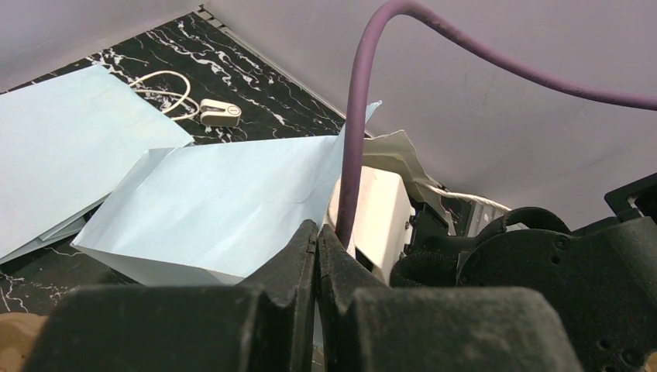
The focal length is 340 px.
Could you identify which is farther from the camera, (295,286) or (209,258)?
(209,258)

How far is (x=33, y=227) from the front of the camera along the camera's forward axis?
353 millimetres

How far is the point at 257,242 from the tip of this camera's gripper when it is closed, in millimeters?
36

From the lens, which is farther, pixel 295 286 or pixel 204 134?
pixel 204 134

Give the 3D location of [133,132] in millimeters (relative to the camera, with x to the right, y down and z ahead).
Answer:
(-260, -77, 458)

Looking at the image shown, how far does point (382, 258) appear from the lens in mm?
159

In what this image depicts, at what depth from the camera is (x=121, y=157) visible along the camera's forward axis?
0.433 metres

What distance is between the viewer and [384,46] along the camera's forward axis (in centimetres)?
61.9

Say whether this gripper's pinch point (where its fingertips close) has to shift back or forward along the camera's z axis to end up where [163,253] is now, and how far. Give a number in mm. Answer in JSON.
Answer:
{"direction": "forward", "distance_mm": 60}

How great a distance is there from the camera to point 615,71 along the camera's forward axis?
48.6 cm

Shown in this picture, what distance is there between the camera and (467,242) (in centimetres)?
20.3

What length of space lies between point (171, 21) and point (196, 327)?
0.780 m

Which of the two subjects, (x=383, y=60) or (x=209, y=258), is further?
(x=383, y=60)

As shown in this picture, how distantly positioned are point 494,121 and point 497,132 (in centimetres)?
2.3

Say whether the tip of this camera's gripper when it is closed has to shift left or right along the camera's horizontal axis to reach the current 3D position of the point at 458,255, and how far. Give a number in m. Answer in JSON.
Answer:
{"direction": "right", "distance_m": 0.081}

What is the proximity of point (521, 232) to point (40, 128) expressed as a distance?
535mm

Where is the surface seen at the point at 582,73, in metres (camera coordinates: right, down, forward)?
(0.396, -0.177, 0.504)

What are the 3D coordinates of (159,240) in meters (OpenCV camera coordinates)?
(-0.108, 0.034, 0.221)

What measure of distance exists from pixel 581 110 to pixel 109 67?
0.777 metres

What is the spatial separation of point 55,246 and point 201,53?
430 mm

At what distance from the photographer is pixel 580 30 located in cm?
47.4

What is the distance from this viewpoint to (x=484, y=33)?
1.740ft

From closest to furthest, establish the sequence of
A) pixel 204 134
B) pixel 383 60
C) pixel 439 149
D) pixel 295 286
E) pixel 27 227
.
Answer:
pixel 295 286 < pixel 27 227 < pixel 204 134 < pixel 383 60 < pixel 439 149

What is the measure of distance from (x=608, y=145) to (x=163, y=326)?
0.726m

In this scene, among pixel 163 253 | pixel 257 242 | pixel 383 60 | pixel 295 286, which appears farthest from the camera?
pixel 383 60

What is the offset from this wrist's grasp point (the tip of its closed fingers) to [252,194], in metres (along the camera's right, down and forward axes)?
(-0.038, -0.014, 0.041)

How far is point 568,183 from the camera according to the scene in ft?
2.066
